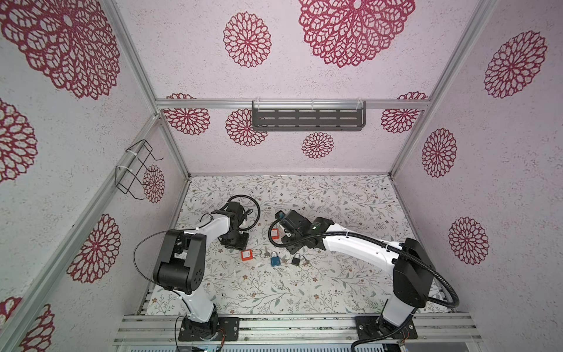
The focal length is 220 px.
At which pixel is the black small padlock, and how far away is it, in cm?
(296, 262), 91.5 cm
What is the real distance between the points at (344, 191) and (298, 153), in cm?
31.8
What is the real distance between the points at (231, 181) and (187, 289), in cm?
78.4
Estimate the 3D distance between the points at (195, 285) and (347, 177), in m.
0.974
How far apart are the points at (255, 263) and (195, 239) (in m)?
0.464
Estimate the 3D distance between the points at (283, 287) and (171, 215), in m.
0.685
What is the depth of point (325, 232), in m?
0.578
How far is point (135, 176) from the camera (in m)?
0.776
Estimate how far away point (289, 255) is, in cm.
93.4
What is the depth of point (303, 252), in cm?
94.3
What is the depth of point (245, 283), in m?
0.862
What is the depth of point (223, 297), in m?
0.827
